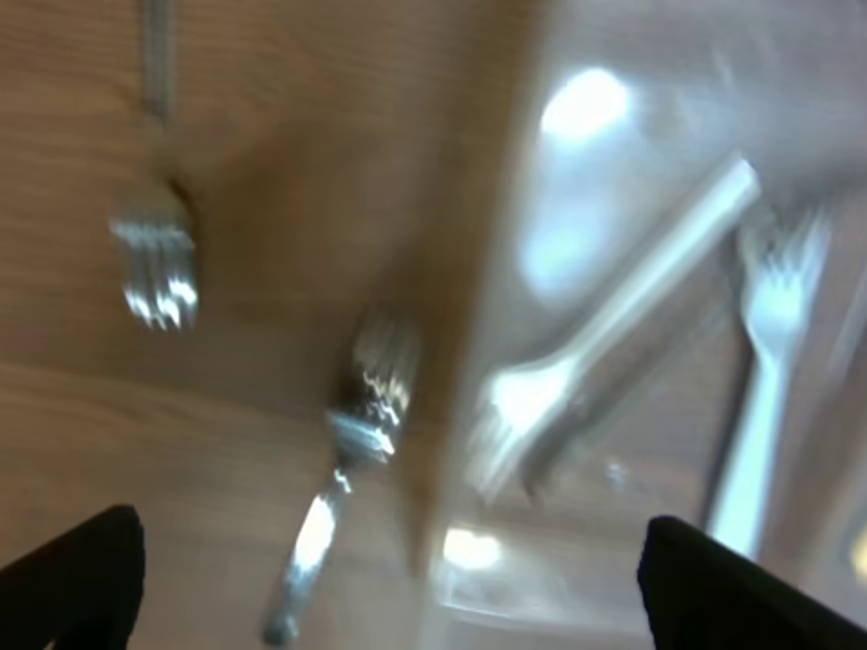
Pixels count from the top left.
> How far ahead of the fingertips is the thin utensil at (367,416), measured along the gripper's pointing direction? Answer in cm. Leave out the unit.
15
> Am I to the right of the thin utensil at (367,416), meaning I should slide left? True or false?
true
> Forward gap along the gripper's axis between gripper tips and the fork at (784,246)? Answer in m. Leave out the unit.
0.16
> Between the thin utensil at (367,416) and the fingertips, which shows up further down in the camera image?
the fingertips
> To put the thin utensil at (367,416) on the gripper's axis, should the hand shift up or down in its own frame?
down
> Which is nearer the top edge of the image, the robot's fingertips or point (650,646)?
the robot's fingertips
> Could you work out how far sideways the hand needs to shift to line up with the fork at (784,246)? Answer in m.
right by 0.16
